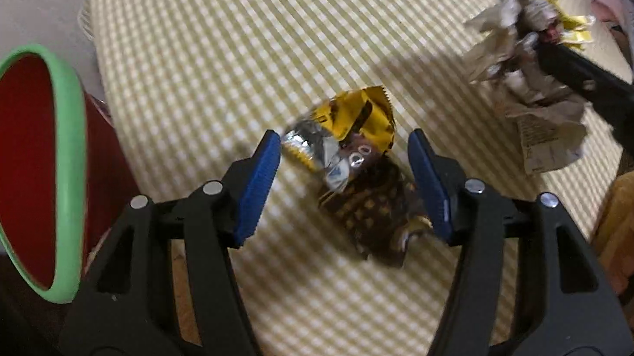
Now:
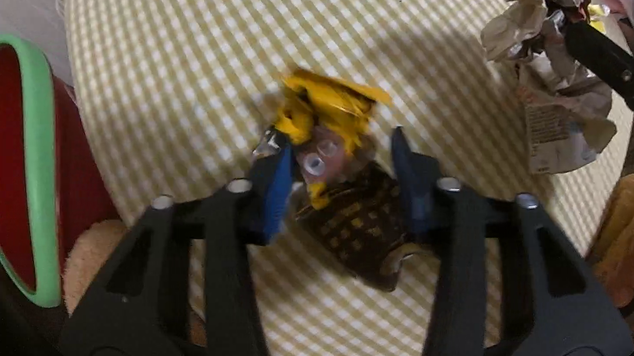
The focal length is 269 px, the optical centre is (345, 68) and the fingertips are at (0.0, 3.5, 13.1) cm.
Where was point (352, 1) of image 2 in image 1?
[358, 24]
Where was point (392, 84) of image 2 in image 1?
[394, 93]
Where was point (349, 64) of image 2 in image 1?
[357, 77]
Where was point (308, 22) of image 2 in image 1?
[322, 42]
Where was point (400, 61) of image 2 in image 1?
[400, 74]
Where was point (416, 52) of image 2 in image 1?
[414, 65]
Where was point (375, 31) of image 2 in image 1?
[378, 49]
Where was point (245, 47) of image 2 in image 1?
[268, 63]
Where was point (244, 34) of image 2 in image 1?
[267, 52]
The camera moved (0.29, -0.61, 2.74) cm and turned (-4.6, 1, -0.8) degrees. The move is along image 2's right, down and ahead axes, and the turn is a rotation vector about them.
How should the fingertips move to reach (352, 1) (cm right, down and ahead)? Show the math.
Same point in image 1: (358, 24)
Lens distortion: small
Corrected for the turn = (358, 24) rotated by (4.6, -1, 0.8) degrees = (354, 2)
Parallax in x = 354 − 352 = 2 px, too small to triangulate
Depth ≈ 16.6 cm
Right of the camera = (x − centre x) × depth / focal length = (352 − 345) × 16.6 / 269 = 0.4 cm
Down from the camera = (y − centre y) × depth / focal length = (1 − 68) × 16.6 / 269 = -4.1 cm
From the fingertips = (right, down, depth) − fingertips = (0.4, -4.1, 16.6) − (0.0, 3.5, 13.1) = (0.4, -7.6, 3.5) cm
Would the fingertips close on that exact spot? no
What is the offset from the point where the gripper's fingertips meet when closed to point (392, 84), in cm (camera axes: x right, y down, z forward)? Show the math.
Same point in image 1: (394, 93)
Lens distortion: small
Corrected for the turn = (394, 93) rotated by (4.6, -1, 0.8) degrees = (389, 72)
Parallax in y = 72 − 84 = -12 px
Pixels from centre = 72 − 68 = 4 px
Depth = (focal length × move down − pixels from centre × move ahead) / parallax = (269 × (-0.61) − 4 × 2.74) / (-12) = (-164.09 − 10.96) / (-12) = -175.05 / (-12) = 14.6 cm
Right of the camera = (x − centre x) × depth / focal length = (392 − 345) × 14.6 / 269 = 2.6 cm
Down from the camera = (y − centre y) × depth / focal length = (84 − 68) × 14.6 / 269 = 0.9 cm
From the fingertips = (right, down, depth) − fingertips = (2.6, 0.9, 14.6) − (0.0, 3.5, 13.1) = (2.6, -2.6, 1.5) cm
Would the fingertips close on that exact spot? no
